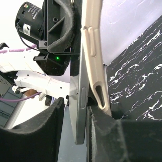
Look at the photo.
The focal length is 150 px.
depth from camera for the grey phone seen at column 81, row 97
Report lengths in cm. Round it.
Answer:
about 12 cm
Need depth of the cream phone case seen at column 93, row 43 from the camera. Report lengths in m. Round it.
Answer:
about 0.09 m
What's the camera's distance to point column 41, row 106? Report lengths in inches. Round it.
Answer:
about 103 in
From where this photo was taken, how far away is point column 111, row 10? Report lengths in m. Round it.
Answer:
about 0.60 m
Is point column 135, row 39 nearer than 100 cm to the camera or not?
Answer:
yes
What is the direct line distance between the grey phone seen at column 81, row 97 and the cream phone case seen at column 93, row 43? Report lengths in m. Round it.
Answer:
about 0.04 m
